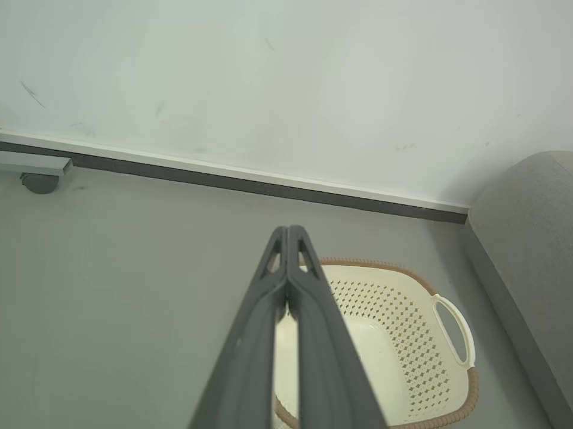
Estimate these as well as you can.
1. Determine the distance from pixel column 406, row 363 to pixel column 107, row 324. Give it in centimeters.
51.6 cm.
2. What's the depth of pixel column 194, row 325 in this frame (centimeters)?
48.7 cm.
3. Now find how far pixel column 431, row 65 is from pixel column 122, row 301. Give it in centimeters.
72.9 cm.
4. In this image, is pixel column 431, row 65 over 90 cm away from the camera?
Nope.
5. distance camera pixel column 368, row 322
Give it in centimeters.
55.1 cm.
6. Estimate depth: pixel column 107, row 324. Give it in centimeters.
45.6 cm.
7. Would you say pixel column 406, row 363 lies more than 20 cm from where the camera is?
Yep.
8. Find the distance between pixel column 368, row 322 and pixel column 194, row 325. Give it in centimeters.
32.5 cm.
